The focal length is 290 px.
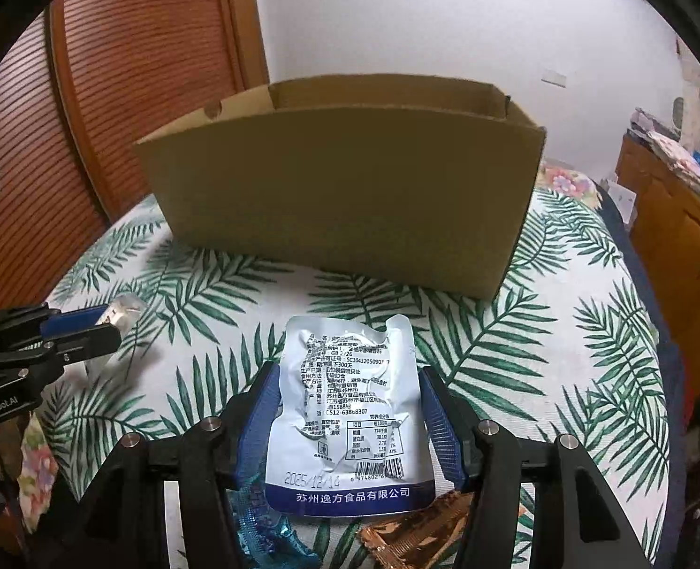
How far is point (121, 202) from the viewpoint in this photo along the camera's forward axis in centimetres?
62.9

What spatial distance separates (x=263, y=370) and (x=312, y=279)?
0.381ft

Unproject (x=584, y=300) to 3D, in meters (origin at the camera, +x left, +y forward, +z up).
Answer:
(-0.191, 0.178, -0.011)

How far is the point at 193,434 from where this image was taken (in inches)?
2.64

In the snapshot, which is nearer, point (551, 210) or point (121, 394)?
point (121, 394)

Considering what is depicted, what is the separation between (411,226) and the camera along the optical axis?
165 millimetres

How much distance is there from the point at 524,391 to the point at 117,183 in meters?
0.966

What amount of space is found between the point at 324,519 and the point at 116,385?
178 millimetres

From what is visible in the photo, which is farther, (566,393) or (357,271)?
(357,271)

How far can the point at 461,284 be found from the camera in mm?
185

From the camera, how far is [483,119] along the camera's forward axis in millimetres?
105

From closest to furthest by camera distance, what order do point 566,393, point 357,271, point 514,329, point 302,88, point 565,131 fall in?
point 566,393
point 514,329
point 357,271
point 302,88
point 565,131

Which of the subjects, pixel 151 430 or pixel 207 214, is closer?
pixel 151 430

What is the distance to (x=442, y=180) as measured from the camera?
13.7cm

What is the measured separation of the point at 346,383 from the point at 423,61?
1.981 m

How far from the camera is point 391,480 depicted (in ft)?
0.292

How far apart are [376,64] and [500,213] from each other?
1.950 m

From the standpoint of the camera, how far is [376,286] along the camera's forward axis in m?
0.206

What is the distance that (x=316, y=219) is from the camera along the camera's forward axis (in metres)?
0.186

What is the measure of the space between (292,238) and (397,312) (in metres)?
0.092

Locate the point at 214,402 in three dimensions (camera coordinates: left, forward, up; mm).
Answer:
(82, 150, -71)

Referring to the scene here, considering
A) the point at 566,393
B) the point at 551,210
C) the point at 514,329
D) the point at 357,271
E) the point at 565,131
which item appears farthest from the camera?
the point at 565,131

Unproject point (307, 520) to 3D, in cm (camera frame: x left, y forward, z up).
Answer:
(2.0, 10.3, -11.2)
